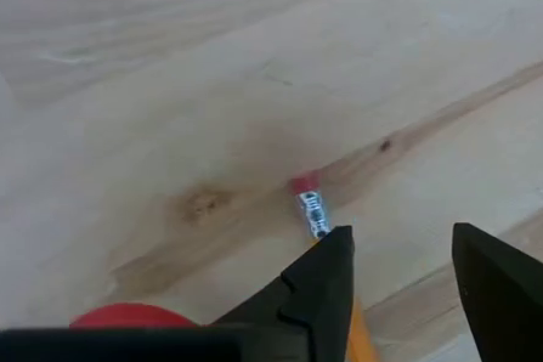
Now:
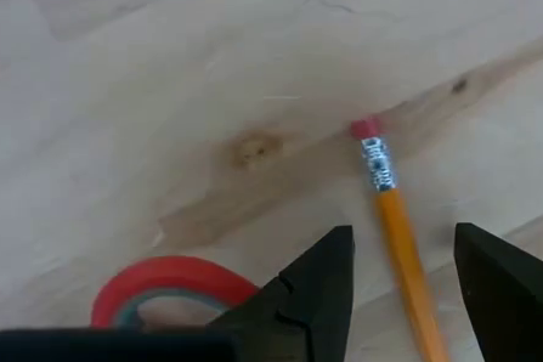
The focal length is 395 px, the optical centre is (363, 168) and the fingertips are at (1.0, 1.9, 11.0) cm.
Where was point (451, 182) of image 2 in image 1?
[379, 226]
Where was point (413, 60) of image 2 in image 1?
[345, 127]
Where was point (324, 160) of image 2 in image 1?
[268, 212]
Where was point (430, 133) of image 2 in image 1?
[360, 186]
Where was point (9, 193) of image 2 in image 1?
out of view
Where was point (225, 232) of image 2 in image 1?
[176, 280]
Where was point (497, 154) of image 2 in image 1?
[418, 201]
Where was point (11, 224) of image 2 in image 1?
out of view
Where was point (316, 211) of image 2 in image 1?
[260, 259]
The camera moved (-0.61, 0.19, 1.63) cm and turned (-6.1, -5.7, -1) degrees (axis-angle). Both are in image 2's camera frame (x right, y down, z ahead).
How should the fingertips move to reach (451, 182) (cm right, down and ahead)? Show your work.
Match in image 1: (379, 226)
Lens distortion: small
Corrected for the turn = (379, 226) rotated by (6.1, 5.7, 1) degrees = (418, 184)
Parallax in x = 418 − 451 = -33 px
Pixels from centre = 418 − 363 = 55 px
Depth = (focal length × move right − pixels from centre × move ahead) ÷ parallax = (395 × (-0.61) − 55 × 1.63) ÷ (-33) = (-240.95 − 89.65) ÷ (-33) = -330.6 ÷ (-33) = 10.0 cm
Right of the camera = (x − centre x) × depth ÷ focal length = (451 − 363) × 10.0 ÷ 395 = 2.2 cm
Down from the camera = (y − centre y) × depth ÷ focal length = (182 − 168) × 10.0 ÷ 395 = 0.4 cm
From the fingertips = (right, down, depth) − fingertips = (2.2, 0.4, 10.0) − (1.0, 1.9, 11.0) = (1.2, -1.5, -1.0) cm
Between the fingers? maybe
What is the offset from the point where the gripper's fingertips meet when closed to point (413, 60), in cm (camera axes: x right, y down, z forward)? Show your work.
Match in image 1: (345, 127)
Lens distortion: small
Corrected for the turn = (345, 127) rotated by (6.1, 5.7, 1) degrees = (385, 84)
Parallax in x = 385 − 413 = -28 px
Pixels from centre = 385 − 363 = 22 px
Depth = (focal length × move right − pixels from centre × move ahead) ÷ parallax = (395 × (-0.61) − 22 × 1.63) ÷ (-28) = (-240.95 − 35.86) ÷ (-28) = -276.81 ÷ (-28) = 9.9 cm
Right of the camera = (x − centre x) × depth ÷ focal length = (413 − 363) × 9.9 ÷ 395 = 1.3 cm
Down from the camera = (y − centre y) × depth ÷ focal length = (60 − 168) × 9.9 ÷ 395 = -2.7 cm
From the fingertips = (right, down, depth) − fingertips = (1.3, -2.7, 9.9) − (1.0, 1.9, 11.0) = (0.3, -4.6, -1.1) cm
Between the fingers? no
